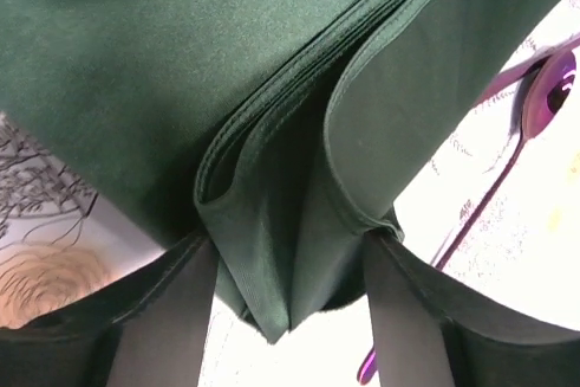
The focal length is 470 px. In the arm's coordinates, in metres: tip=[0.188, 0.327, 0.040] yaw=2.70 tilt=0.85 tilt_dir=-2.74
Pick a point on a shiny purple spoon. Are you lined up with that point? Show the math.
Shiny purple spoon: pixel (551, 85)
Going straight down, the gripper lands at: (268, 222)
Error right in the picture ~ 0.181 m
Error up in the picture ~ 0.037 m
Picture right, in the arm's axes = (cos(yaw), sin(yaw)) = (cos(2.70), sin(2.70)) = (-0.904, 0.427)
Picture up, in the arm's axes = (-sin(yaw), cos(yaw)) = (-0.427, -0.904)
Move = error right * picture right + error up * picture up = 0.181 * (-0.904, 0.427) + 0.037 * (-0.427, -0.904) = (-0.179, 0.044) m
Goal = tip + move = (0.188, 0.327) + (-0.179, 0.044) = (0.009, 0.371) m
Length of the move = sqrt((-0.179)**2 + 0.044**2) = 0.184 m
Lined up (within 0.02 m)? 0.184 >= 0.02, so no
